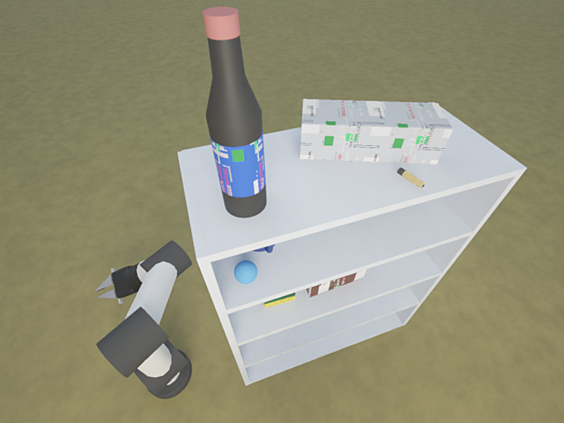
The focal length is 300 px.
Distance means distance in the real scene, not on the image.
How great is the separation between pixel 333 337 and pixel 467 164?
2.096 ft

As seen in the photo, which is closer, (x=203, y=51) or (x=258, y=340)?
(x=258, y=340)

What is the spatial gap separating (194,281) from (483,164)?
2.982 feet

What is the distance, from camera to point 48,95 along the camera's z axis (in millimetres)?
1983

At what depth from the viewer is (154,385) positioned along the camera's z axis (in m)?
0.723

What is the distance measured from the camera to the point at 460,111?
1.831 m

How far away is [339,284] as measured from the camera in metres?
0.662

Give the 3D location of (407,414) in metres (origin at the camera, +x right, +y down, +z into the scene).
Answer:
(0.331, 0.534, 0.779)

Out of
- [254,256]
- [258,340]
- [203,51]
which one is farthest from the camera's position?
[203,51]

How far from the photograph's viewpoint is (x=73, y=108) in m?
1.868

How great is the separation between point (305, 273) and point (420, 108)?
330 mm

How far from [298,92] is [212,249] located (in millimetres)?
1852

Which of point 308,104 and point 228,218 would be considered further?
point 308,104

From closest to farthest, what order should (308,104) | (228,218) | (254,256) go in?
(228,218) < (308,104) < (254,256)

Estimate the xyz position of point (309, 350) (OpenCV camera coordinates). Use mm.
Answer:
(80, 409, 875)

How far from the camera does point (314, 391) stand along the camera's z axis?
32.07 inches

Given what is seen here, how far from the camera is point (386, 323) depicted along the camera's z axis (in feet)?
3.039

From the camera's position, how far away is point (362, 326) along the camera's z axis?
0.921 metres

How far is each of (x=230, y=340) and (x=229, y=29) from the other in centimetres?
51.1

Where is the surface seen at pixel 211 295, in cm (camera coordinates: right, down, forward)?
(-10.1, 12.0, 42.6)

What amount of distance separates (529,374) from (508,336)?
0.347ft

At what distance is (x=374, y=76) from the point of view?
7.112ft

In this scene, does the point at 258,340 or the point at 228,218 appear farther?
the point at 258,340
